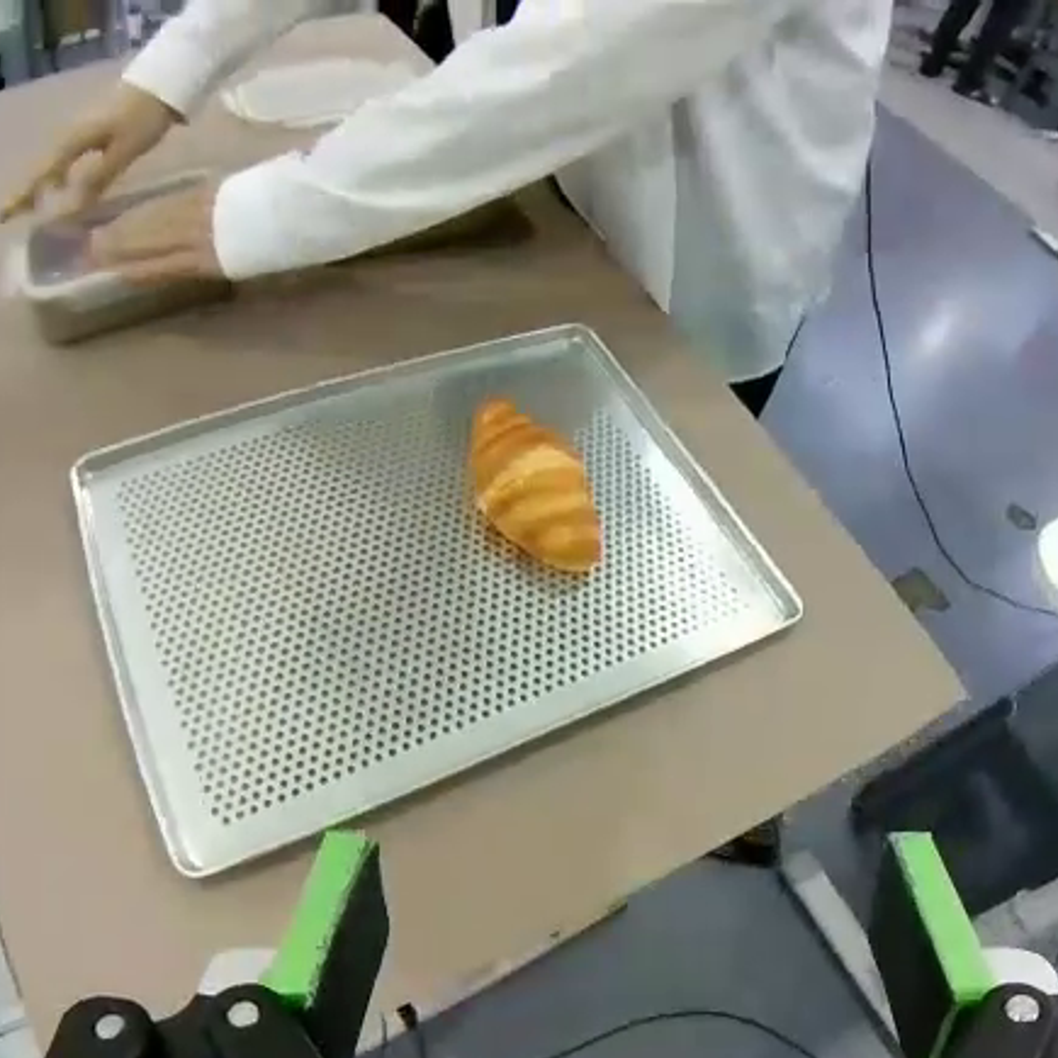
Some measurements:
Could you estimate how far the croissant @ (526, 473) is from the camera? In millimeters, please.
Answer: 535 millimeters
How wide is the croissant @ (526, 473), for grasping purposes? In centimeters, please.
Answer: 6.9 centimeters
